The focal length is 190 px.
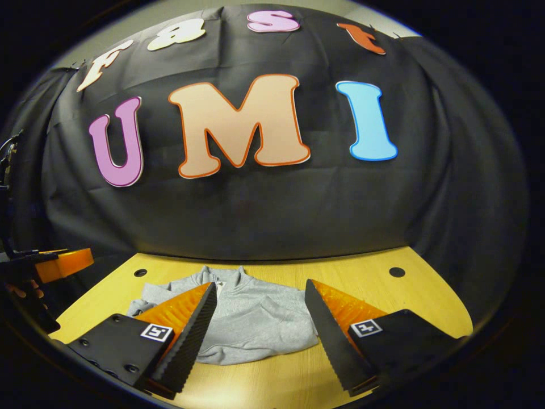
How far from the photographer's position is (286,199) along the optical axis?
1.488ft

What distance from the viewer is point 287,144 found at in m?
0.397

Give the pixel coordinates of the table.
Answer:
[292, 380]

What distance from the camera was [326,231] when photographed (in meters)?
0.488

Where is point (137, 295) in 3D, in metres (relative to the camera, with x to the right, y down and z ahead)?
(-0.366, 0.285, 0.338)

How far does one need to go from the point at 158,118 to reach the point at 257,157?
29.3 centimetres

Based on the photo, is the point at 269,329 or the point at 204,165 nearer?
the point at 269,329

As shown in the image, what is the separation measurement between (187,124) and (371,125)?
0.466 metres

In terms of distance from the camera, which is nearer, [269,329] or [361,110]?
[269,329]

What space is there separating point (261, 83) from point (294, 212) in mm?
374

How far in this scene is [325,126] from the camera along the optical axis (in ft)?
1.271

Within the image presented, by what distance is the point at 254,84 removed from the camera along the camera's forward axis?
0.338 meters

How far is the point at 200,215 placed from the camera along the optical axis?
46.7 cm

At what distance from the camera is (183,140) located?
0.385 meters

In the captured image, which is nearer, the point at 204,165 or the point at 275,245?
the point at 204,165

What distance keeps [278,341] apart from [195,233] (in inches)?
15.55

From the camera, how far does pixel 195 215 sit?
466 mm

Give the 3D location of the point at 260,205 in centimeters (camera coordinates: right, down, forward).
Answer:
(-3.0, 0.2, 45.8)
